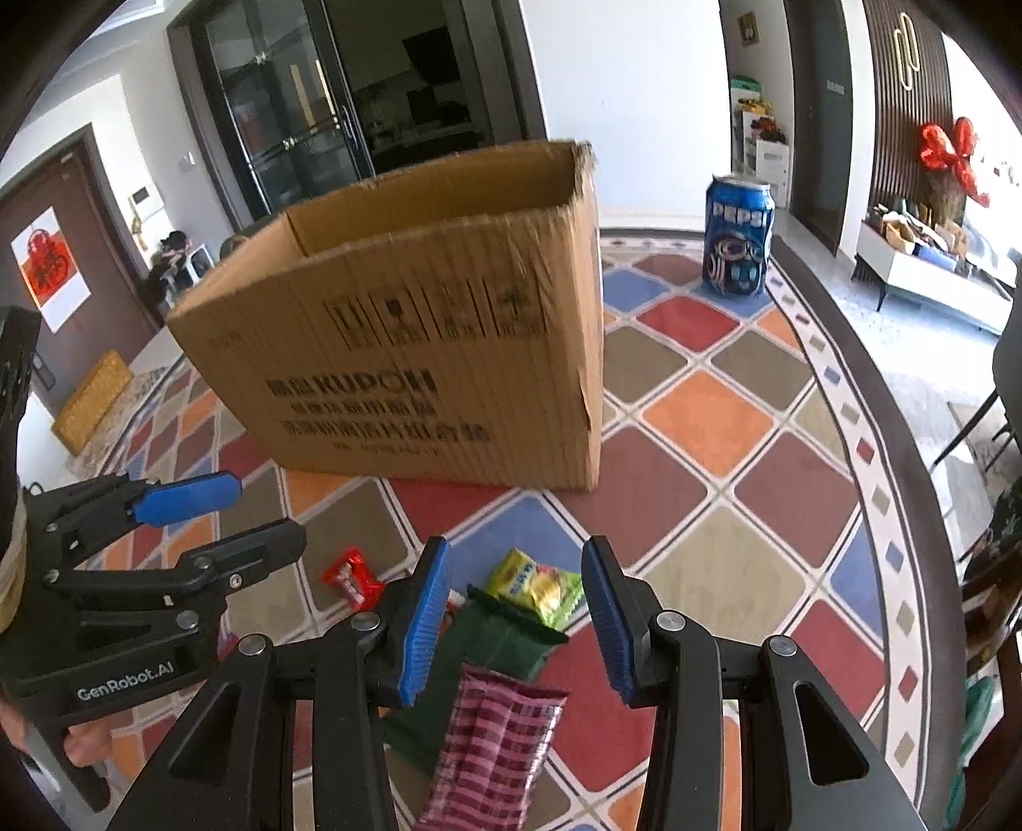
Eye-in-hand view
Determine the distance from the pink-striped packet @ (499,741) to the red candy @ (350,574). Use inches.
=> roughly 4.3 inches
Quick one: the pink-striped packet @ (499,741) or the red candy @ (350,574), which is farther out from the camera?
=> The red candy is deeper.
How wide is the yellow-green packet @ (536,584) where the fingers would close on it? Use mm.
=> Somewhere near 22 millimeters.
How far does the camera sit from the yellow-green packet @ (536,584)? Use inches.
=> I'd say 6.6 inches.
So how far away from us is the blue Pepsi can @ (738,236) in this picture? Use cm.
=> Its depth is about 25.5 centimeters.
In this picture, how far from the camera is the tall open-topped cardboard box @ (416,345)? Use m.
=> About 0.140 meters.
